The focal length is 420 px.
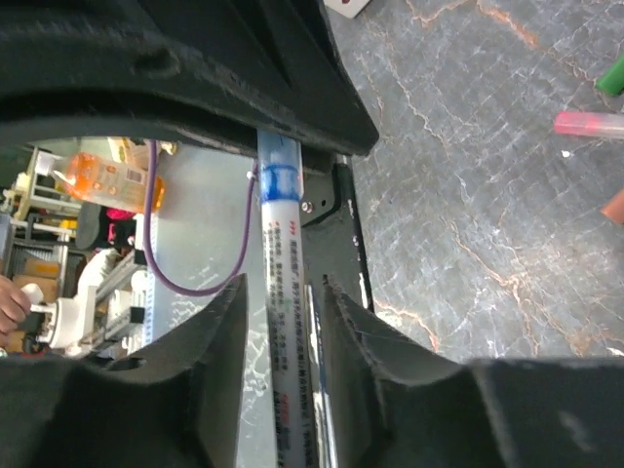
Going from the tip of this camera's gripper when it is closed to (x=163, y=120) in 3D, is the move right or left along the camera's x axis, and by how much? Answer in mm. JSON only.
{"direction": "left", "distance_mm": 31}

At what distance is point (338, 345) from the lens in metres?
0.109

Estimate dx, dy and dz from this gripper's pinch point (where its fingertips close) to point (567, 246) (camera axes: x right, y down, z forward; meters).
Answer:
(0.152, -0.010, 0.092)

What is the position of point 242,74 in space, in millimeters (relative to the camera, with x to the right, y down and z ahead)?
(-17, -39, 103)

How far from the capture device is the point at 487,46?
1.000 feet

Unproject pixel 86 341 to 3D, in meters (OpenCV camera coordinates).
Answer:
(-0.479, 0.228, 0.863)

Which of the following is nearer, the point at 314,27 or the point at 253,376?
the point at 314,27

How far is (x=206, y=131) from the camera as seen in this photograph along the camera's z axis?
121 mm

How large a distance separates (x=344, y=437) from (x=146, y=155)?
789mm

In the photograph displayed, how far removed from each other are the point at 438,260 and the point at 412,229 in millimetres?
34

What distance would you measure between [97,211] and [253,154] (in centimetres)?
237.7

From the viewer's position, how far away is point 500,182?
278 millimetres

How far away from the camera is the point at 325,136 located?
126mm

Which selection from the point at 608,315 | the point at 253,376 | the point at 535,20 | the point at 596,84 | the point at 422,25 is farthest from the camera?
the point at 253,376

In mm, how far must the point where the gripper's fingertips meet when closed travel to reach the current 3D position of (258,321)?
315

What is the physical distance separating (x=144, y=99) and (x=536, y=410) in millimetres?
108

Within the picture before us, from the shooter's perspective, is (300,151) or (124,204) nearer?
(300,151)

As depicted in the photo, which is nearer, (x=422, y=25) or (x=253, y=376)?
(x=422, y=25)

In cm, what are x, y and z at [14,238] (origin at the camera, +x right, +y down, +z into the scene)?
(-229.4, 3.3, 310.2)

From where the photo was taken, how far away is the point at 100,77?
0.276 feet

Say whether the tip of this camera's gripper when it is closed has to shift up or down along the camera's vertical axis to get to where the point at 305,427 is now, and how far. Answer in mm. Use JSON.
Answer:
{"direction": "down", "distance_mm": 35}

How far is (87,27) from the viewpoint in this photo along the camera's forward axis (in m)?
0.071

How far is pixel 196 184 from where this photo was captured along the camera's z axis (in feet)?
2.152

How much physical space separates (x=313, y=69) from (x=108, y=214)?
97.49 inches

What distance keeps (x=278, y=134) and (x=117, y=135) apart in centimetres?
4.5

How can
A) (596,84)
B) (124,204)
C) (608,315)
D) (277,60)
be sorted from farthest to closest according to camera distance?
(124,204) → (596,84) → (608,315) → (277,60)

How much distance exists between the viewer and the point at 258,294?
0.461 m
